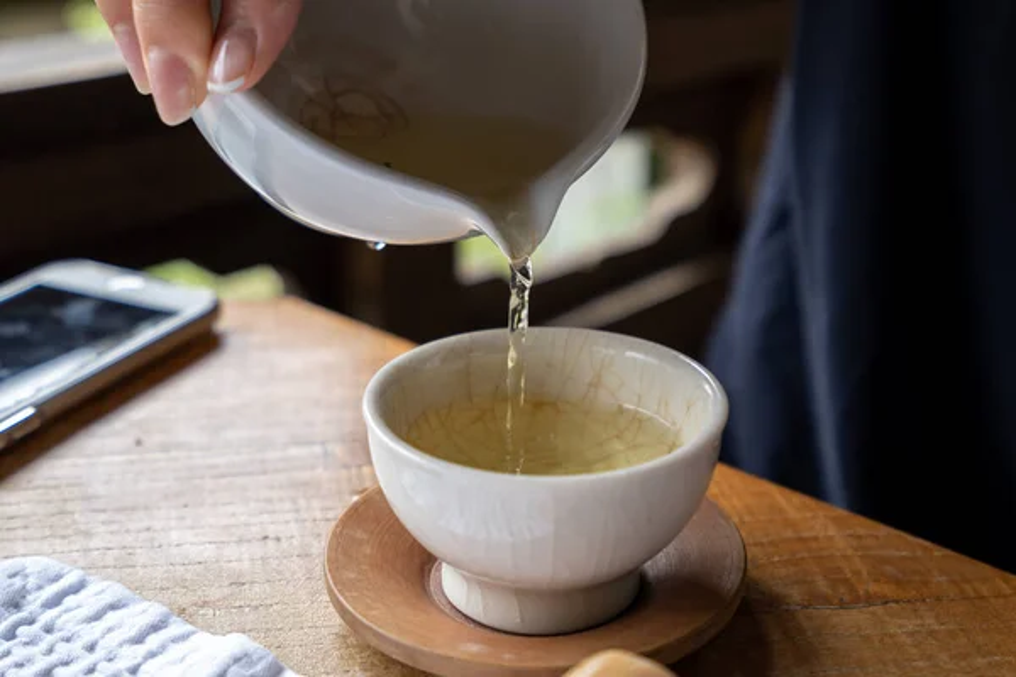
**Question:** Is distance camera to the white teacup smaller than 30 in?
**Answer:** Yes

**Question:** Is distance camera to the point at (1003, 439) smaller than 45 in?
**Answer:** Yes

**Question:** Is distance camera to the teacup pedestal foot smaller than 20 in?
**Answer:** Yes

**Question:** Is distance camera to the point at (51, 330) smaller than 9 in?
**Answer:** No

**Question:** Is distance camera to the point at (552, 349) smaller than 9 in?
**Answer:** No

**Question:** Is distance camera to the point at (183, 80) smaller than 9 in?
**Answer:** No

